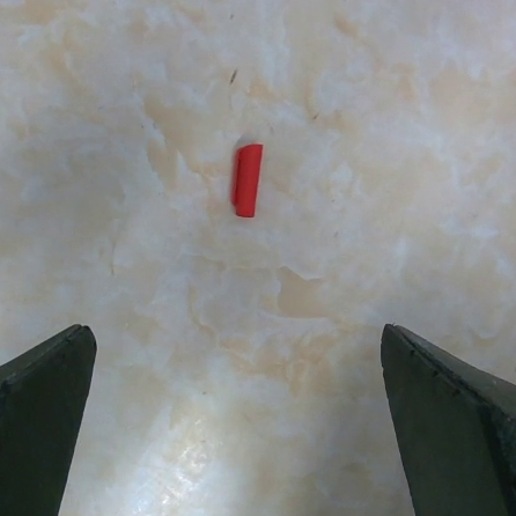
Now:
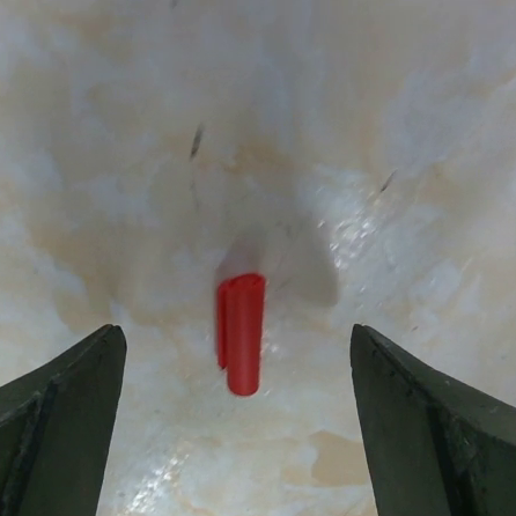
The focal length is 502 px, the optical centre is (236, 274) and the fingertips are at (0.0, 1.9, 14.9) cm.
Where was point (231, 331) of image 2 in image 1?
[243, 174]
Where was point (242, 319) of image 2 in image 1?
[249, 169]
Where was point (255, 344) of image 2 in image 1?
[255, 184]
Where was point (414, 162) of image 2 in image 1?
[327, 108]
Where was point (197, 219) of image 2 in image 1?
[229, 114]
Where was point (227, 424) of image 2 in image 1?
[230, 251]
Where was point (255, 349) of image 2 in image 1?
[255, 188]
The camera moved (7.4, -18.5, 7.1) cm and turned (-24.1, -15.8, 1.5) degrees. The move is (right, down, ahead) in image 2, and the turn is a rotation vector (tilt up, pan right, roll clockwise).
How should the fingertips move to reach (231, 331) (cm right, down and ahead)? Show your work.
In image 1: (243, 174)
Lens distortion: small
Corrected for the turn = (243, 174) rotated by (24.1, 15.8, -1.5) degrees = (398, -98)
Disparity in y = -98 - 331 = -429 px
Pixels from centre = -98 - 274 = -372 px
Depth = (focal length * move down - pixels from centre * move ahead) / disparity = (502 * (-18.5) - (-372) * 7.1) / (-429) = (-9287 - (-2641.2)) / (-429) = -6645.8 / (-429) = 15.5 cm
Right of the camera = (x - centre x) * depth / focal length = (231 - 236) * 15.5 / 502 = -0.2 cm
Down from the camera = (y - centre y) * depth / focal length = (331 - 274) * 15.5 / 502 = 1.8 cm
Offset = (right, down, depth) - fingertips = (-0.2, 1.8, 15.5) - (0.0, 1.9, 14.9) = (-0.2, -0.1, 0.6) cm
Would the fingertips close on that exact spot? yes
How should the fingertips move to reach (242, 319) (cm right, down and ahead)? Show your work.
In image 1: (249, 169)
Lens distortion: small
Corrected for the turn = (249, 169) rotated by (24.1, 15.8, -1.5) degrees = (406, -107)
Disparity in y = -107 - 319 = -426 px
Pixels from centre = -107 - 274 = -381 px
Depth = (focal length * move down - pixels from centre * move ahead) / disparity = (502 * (-18.5) - (-381) * 7.1) / (-426) = (-9287 - (-2705.1)) / (-426) = -6581.9 / (-426) = 15.5 cm
Right of the camera = (x - centre x) * depth / focal length = (242 - 236) * 15.5 / 502 = 0.2 cm
Down from the camera = (y - centre y) * depth / focal length = (319 - 274) * 15.5 / 502 = 1.4 cm
Offset = (right, down, depth) - fingertips = (0.2, 1.4, 15.5) - (0.0, 1.9, 14.9) = (0.2, -0.5, 0.6) cm
Would the fingertips close on that exact spot? maybe
